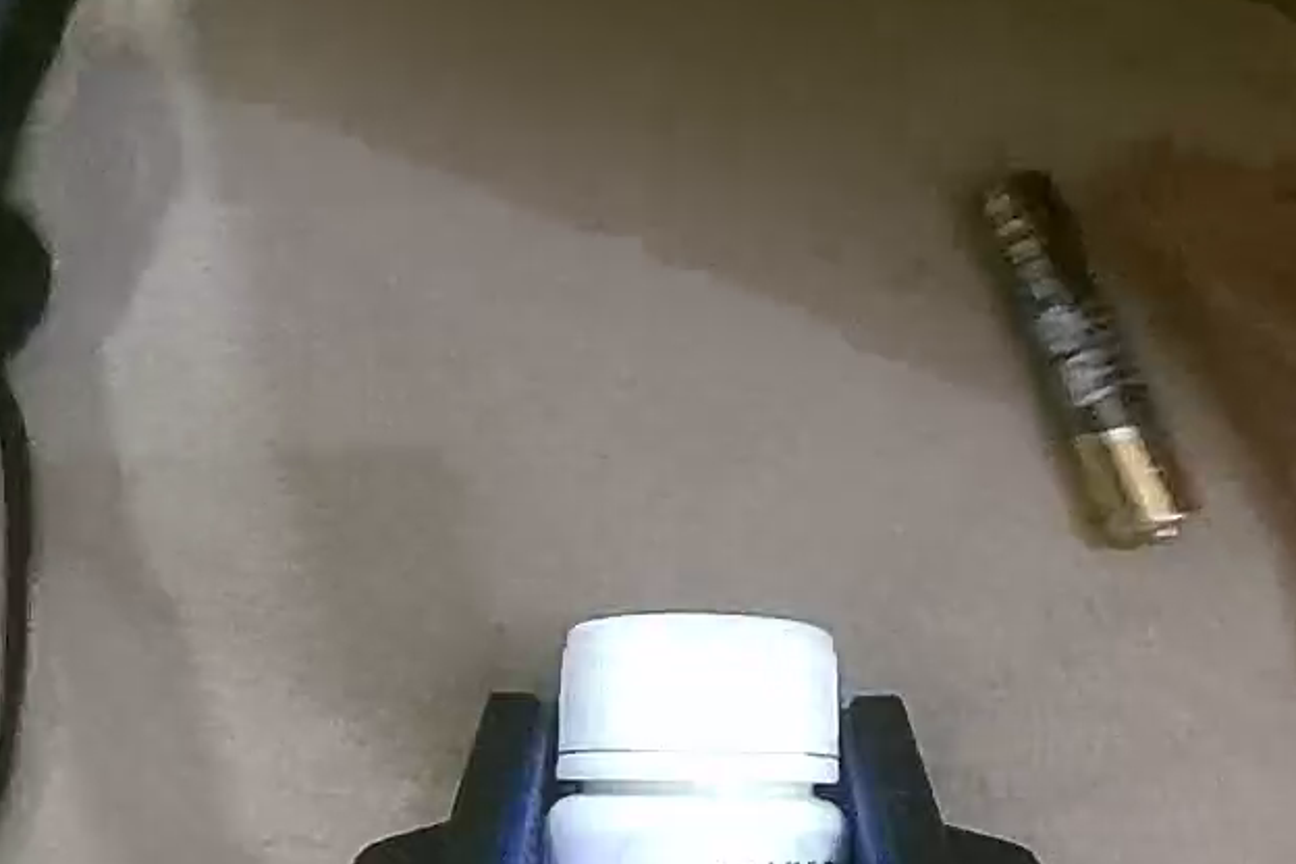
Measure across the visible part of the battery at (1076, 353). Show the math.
True size ≈ 4.4 cm
Opposite edges: (1005, 172), (1151, 543)
Size in pixels = √((1151 − 1005)² + (543 − 172)²) = 399 px
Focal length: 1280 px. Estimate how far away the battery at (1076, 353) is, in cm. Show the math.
Distance from the camera = focal length × true size / size in pixels = 1280 × 4.4 / 399 = 14.1 cm
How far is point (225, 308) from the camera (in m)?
0.152
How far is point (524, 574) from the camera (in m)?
0.140
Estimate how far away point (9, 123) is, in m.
0.150
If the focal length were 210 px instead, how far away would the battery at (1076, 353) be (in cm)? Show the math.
Distance from the camera = focal length × true size / size in pixels = 210 × 4.4 / 399 = 2.3 cm
